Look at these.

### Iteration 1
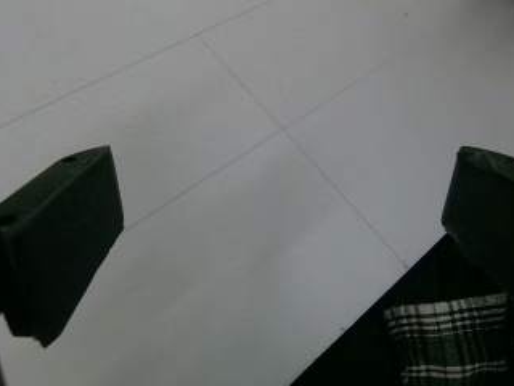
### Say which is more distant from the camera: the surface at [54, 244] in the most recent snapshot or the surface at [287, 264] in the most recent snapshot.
the surface at [287, 264] in the most recent snapshot

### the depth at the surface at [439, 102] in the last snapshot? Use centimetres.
23.7 cm


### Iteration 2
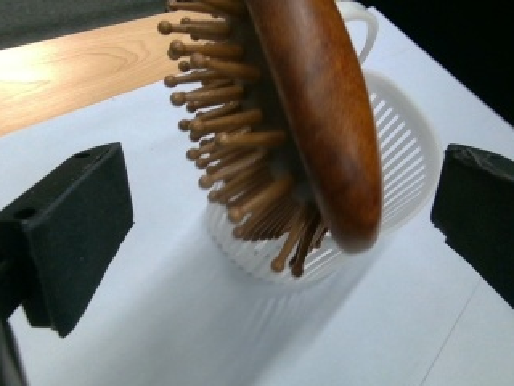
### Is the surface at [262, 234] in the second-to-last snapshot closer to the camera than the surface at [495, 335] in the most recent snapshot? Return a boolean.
true

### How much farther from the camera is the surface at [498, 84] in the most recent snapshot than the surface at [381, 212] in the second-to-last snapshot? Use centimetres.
28.6 cm

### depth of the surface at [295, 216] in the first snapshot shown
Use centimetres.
19.3 cm

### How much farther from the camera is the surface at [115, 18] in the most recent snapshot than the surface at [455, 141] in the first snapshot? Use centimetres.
104.0 cm

